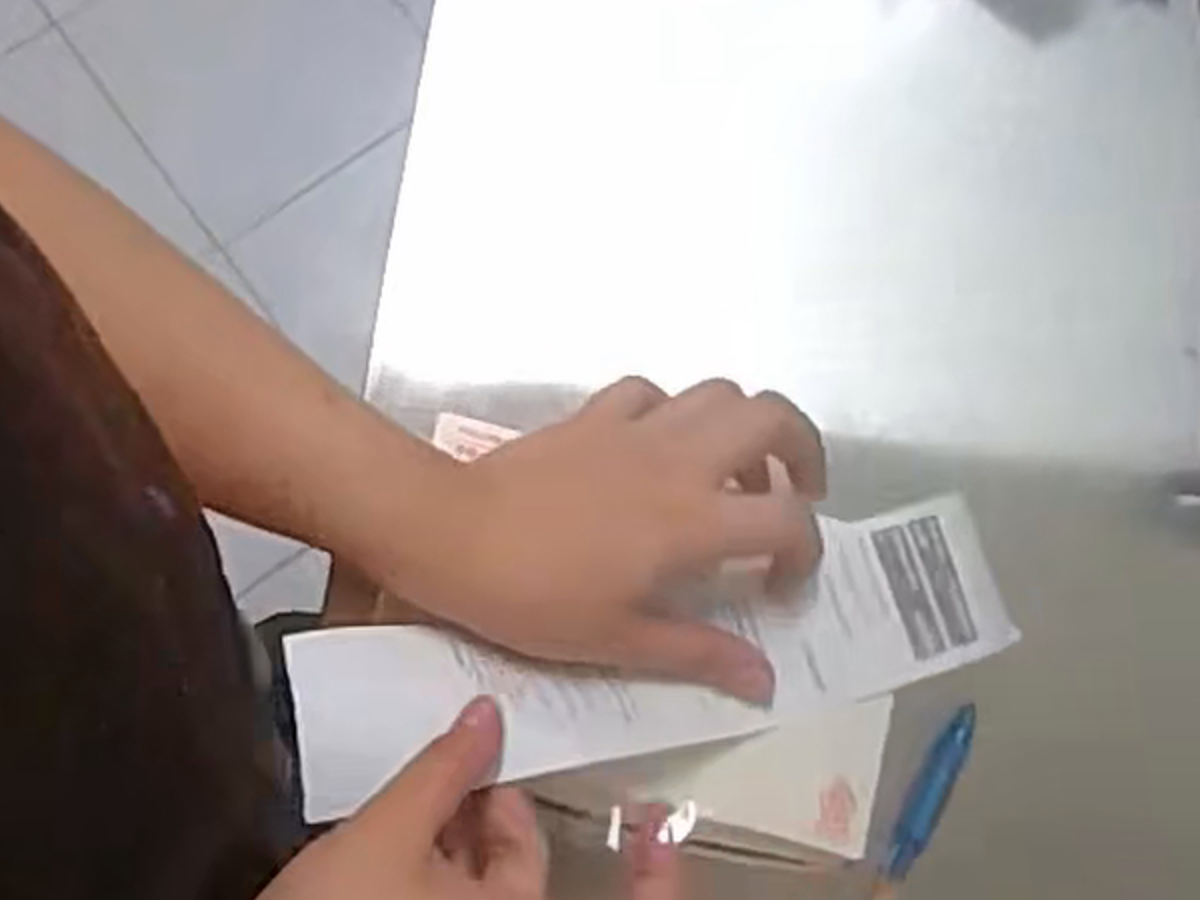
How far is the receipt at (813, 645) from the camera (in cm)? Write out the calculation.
Endpoints: (294, 742), (998, 585)
Physical span ≈ 23.2 cm
Span in pixels = sqrt((998 - 294)^2 + (742 - 585)^2) = 721 px
Focal length ≈ 1380 px
Depth = focal length * physical span / span in pixels = 1380 * 23.2 / 721 = 44.4 cm
